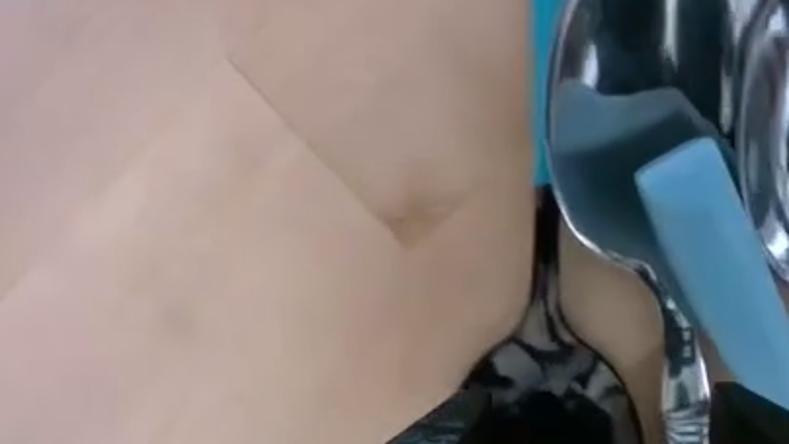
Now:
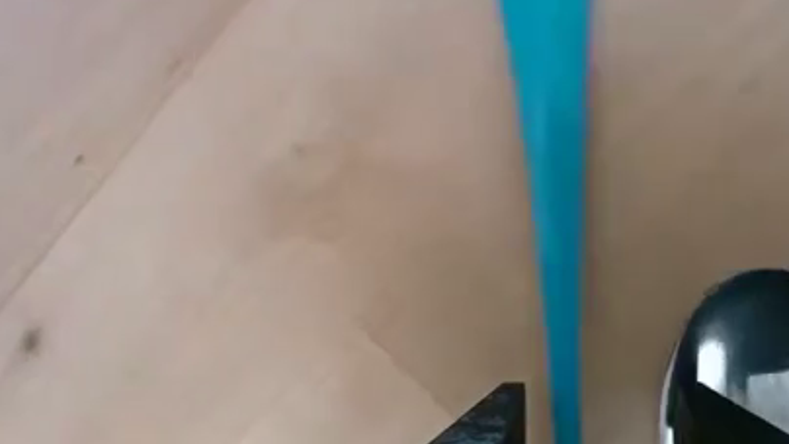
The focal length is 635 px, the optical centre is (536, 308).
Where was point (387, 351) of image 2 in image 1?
[251, 85]
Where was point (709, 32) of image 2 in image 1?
out of view
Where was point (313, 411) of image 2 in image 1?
[176, 149]
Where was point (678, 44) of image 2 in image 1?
out of view
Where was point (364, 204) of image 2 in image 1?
out of view
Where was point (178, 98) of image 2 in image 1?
out of view
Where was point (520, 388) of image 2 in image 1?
on the gripper
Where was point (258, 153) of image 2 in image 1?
out of view
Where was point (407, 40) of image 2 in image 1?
out of view
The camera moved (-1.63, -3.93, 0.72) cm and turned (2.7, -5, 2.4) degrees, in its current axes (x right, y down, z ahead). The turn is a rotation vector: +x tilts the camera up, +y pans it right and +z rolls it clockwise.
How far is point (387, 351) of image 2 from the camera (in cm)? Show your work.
Same point in image 1: (251, 85)
Lens distortion: small
Corrected for the turn = (251, 85) rotated by (-2.7, 5, -2.4) degrees = (311, 135)
Shift in y = 135 - 351 = -216 px
Pixels from centre = 135 - 308 = -173 px
Depth = (focal length × move down - pixels from centre × move ahead) / shift = (635 × (-3.93) - (-173) × 0.72) / (-216) = (-2495.55 - (-124.56)) / (-216) = -2370.99 / (-216) = 11.0 cm
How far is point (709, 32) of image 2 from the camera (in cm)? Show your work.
Same point in image 1: out of view, so can't triangulate
Depth ≈ 9.3 cm
